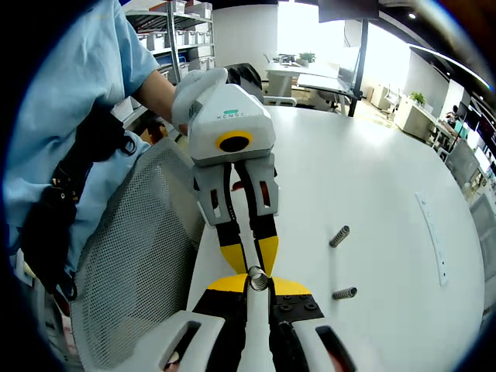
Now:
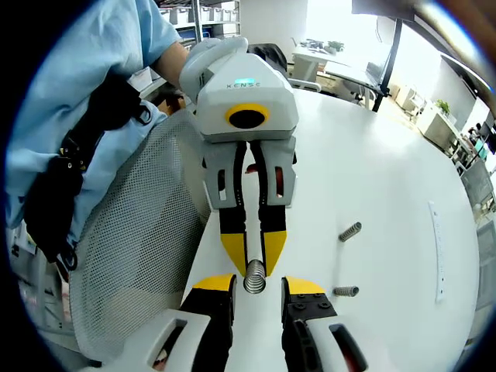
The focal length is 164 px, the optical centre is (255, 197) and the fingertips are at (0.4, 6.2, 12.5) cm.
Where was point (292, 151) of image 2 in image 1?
[272, 166]
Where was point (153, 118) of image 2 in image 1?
[138, 148]
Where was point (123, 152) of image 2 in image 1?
[112, 182]
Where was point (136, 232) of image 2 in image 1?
[132, 259]
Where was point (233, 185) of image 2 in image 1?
[225, 202]
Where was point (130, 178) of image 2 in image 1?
[121, 208]
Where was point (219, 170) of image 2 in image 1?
[211, 190]
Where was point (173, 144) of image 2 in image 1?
[159, 173]
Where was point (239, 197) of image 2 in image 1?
[232, 212]
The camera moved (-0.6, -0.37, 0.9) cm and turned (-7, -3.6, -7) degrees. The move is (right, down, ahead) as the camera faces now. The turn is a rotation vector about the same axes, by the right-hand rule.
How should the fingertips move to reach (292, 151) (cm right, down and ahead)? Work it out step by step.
Same point in image 1: (272, 166)
Lens distortion: small
Without the rotation = (272, 166) rotated by (7, 3.6, 7) degrees = (288, 147)
Shift in x = 288 - 292 = -4 px, too small to triangulate
Depth by eye: about 13.7 cm
Right of the camera: about 3.2 cm
Down from the camera: about -4.0 cm
From the fingertips = (right, down, depth) - fingertips = (3.2, -4.0, 13.7) - (0.4, 6.2, 12.5) = (2.8, -10.2, 1.2) cm
Between the fingers? no
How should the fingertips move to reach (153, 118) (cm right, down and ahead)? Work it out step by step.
Same point in image 1: (138, 148)
Lens distortion: too large to triangulate
Depth by eye: about 20.3 cm
Right of the camera: about -16.3 cm
Down from the camera: about -12.7 cm
From the fingertips = (right, down, depth) - fingertips = (-16.3, -12.7, 20.3) - (0.4, 6.2, 12.5) = (-16.7, -18.9, 7.8) cm
Between the fingers? no
